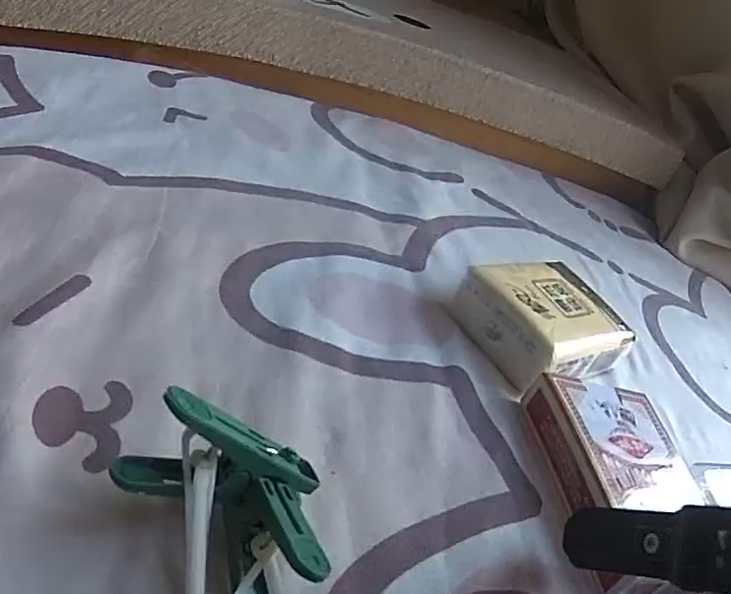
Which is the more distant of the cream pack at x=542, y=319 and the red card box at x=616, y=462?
cream pack

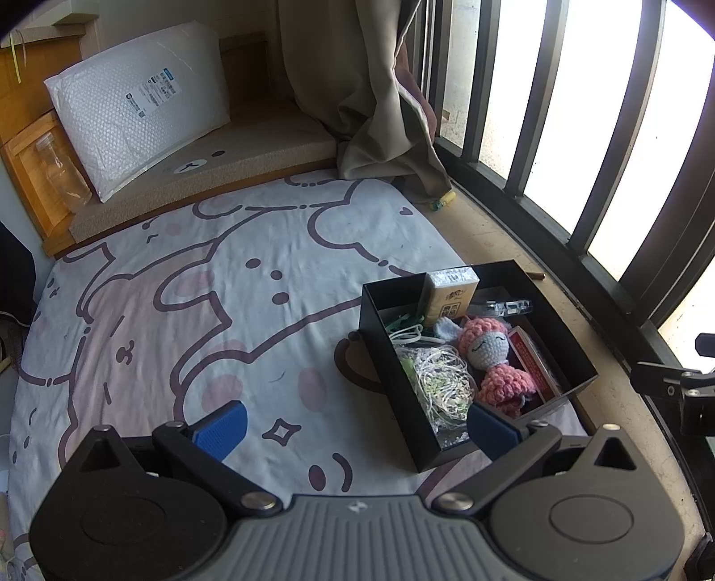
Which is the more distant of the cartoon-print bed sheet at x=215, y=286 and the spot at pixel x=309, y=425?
cartoon-print bed sheet at x=215, y=286

